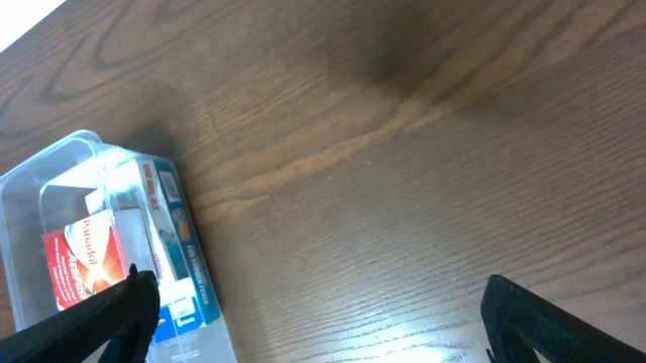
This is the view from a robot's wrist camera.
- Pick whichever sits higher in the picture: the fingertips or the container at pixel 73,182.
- The container at pixel 73,182.
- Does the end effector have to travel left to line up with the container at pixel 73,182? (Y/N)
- Y
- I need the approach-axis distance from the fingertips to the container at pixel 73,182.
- Roughly 21.9 cm.
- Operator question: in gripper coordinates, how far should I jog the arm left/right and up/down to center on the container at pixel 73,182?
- 24.7 cm left; 6.4 cm down.
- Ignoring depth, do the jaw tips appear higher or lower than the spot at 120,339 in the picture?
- Higher.
